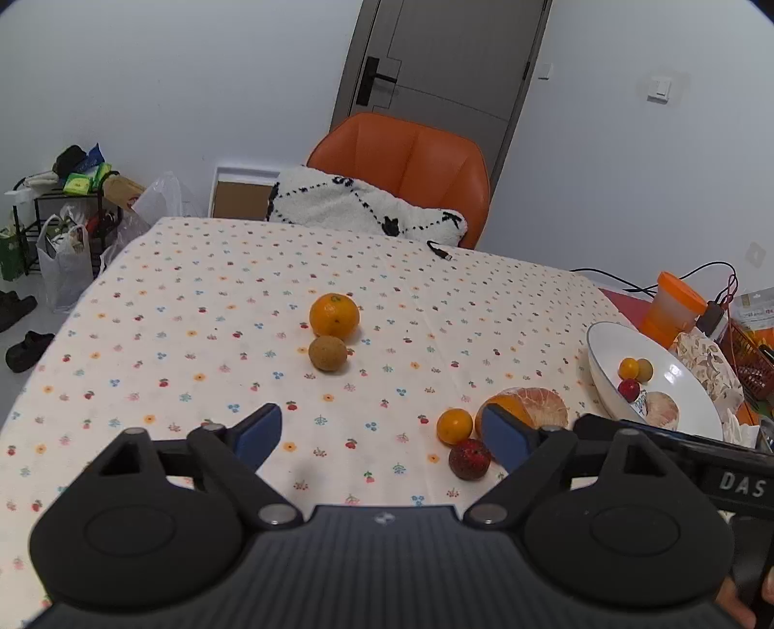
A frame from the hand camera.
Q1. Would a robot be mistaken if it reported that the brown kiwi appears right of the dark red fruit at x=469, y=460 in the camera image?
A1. yes

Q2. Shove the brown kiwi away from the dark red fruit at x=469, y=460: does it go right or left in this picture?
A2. left

